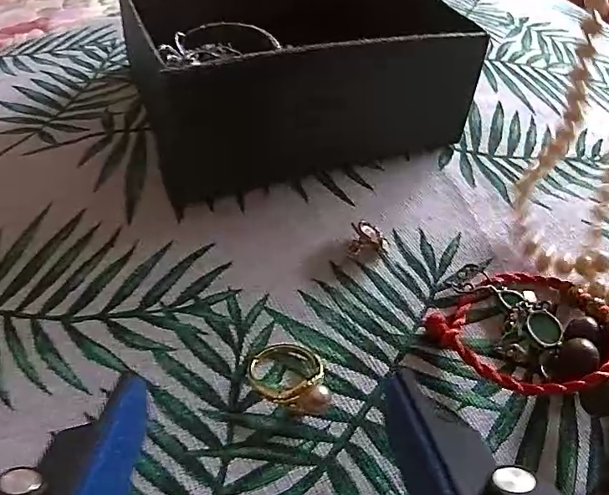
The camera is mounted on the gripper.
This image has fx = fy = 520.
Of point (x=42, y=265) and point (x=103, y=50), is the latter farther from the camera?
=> Yes.
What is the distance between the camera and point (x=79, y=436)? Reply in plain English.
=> About 0.083 meters from the camera.
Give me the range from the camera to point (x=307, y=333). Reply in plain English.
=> About 0.153 meters from the camera.
